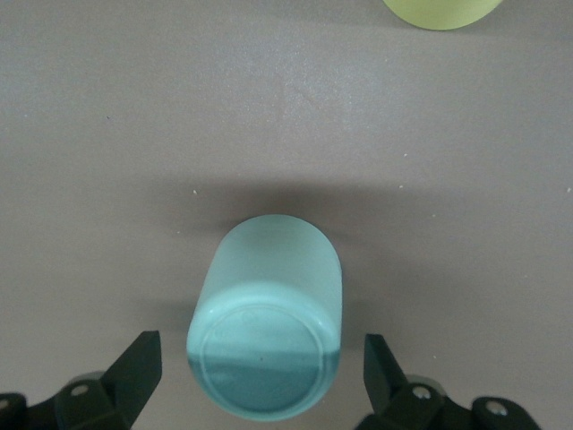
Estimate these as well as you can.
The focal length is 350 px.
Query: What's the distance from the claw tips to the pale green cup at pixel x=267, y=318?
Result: ~54 millimetres
